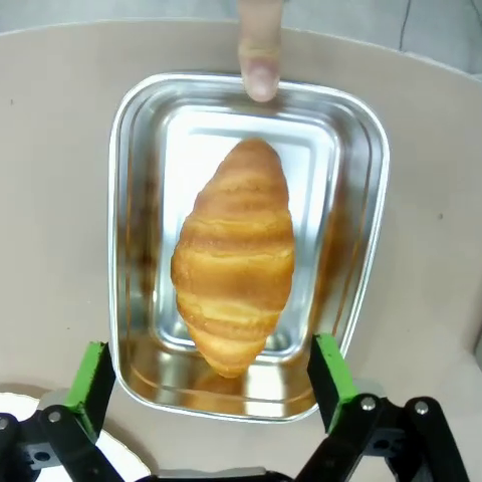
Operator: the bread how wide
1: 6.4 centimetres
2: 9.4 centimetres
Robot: 1
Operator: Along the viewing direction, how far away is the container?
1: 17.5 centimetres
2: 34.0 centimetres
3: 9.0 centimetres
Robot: 1
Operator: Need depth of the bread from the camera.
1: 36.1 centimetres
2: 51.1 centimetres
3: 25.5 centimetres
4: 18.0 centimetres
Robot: 4
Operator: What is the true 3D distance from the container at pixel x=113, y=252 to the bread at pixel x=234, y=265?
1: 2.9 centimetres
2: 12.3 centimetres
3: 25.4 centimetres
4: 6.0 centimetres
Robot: 4
